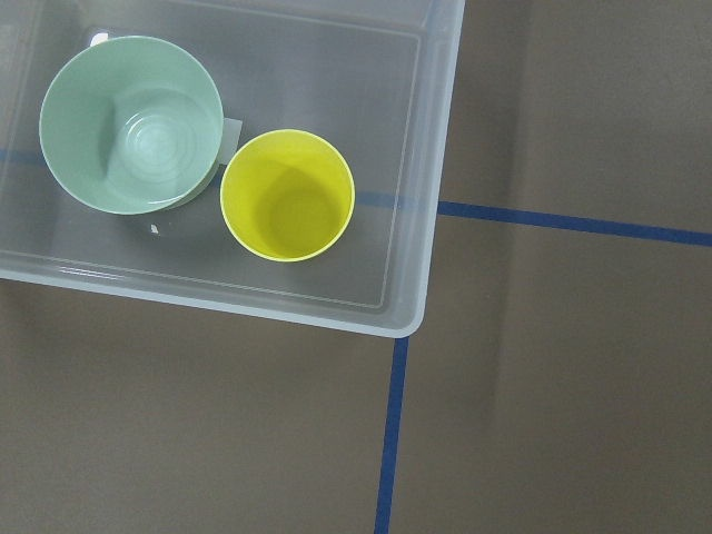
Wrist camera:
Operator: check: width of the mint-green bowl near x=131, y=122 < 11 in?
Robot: Yes.
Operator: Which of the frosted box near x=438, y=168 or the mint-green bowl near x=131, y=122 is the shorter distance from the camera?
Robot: The frosted box.
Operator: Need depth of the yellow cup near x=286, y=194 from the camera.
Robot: About 36.7 cm.
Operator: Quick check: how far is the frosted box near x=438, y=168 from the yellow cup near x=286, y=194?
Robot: About 12.8 cm.
